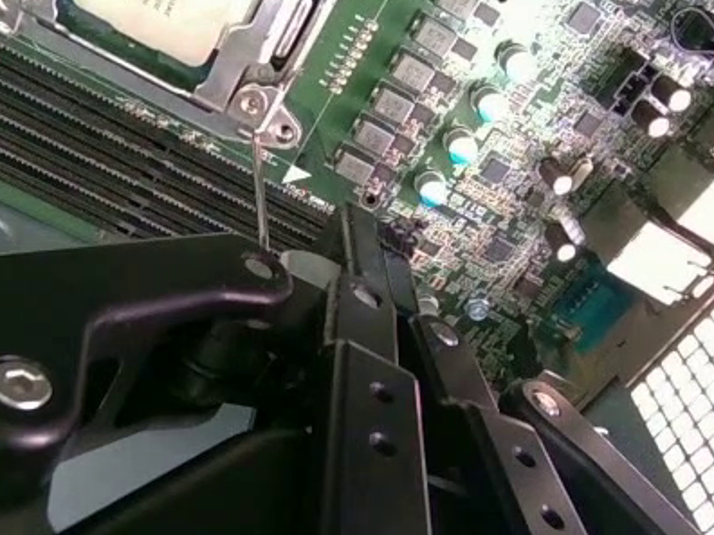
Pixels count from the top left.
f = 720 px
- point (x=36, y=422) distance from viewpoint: 2.6 inches
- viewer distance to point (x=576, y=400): 8.7 inches
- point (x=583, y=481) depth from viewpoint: 4.2 inches
